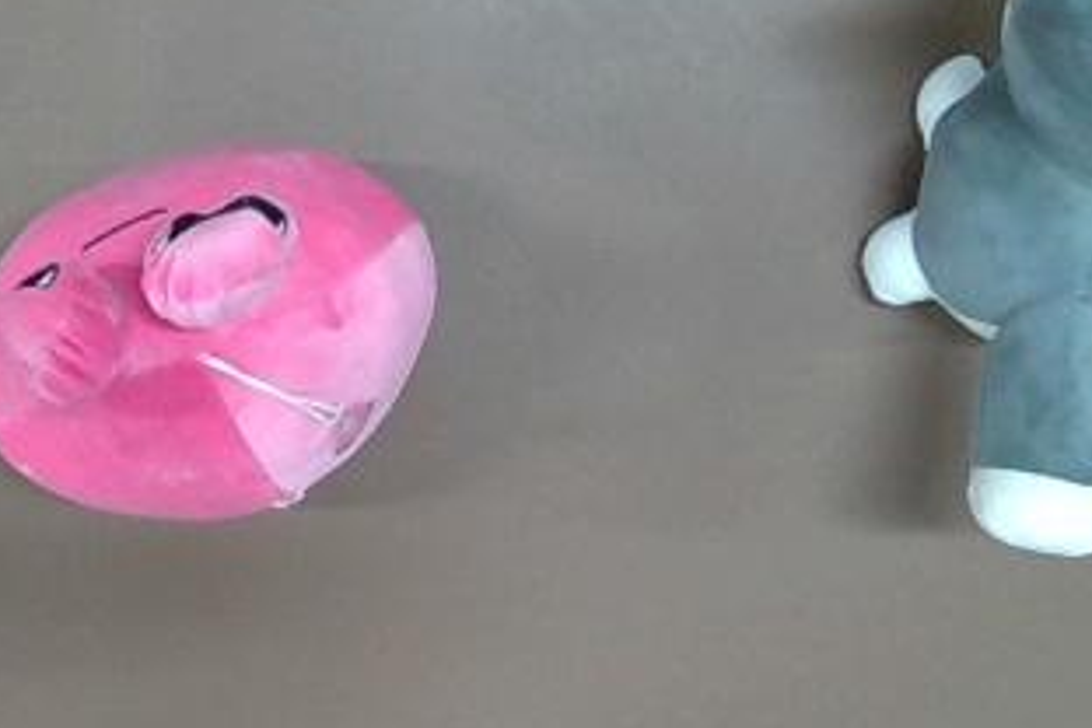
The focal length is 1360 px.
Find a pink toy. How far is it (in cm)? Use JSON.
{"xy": [208, 327], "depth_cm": 44.2}
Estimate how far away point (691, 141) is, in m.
0.60
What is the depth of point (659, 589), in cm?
63.8
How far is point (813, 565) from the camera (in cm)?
63.4
